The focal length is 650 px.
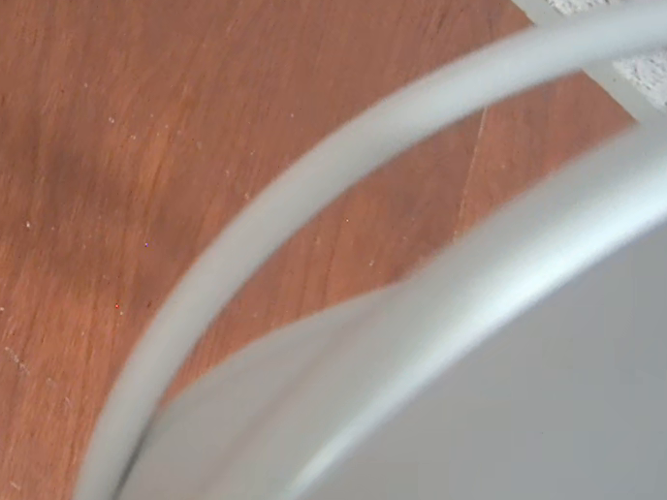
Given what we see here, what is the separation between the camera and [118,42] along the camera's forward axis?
0.782 ft

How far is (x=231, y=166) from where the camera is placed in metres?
0.278

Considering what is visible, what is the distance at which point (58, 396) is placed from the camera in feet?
0.723

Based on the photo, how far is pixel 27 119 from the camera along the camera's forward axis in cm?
21.1

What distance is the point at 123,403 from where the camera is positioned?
0.086m

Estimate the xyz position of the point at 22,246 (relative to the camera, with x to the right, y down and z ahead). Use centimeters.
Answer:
(-10.6, 0.0, 21.0)

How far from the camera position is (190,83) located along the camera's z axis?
26.3cm

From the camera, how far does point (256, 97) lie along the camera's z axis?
28.8 centimetres

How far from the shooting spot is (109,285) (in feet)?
0.772

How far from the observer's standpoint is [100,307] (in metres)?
0.233
